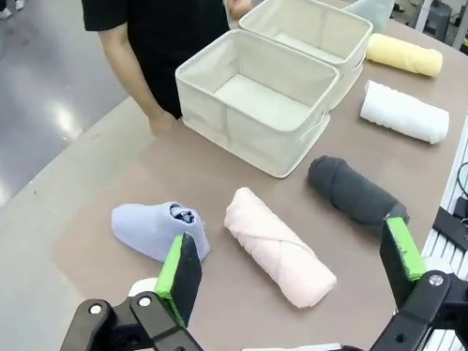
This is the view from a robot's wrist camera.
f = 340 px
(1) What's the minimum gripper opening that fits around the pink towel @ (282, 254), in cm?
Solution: 7.4 cm.
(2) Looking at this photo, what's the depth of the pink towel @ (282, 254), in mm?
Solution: 501 mm.
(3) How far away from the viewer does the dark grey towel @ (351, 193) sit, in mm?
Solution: 580 mm.
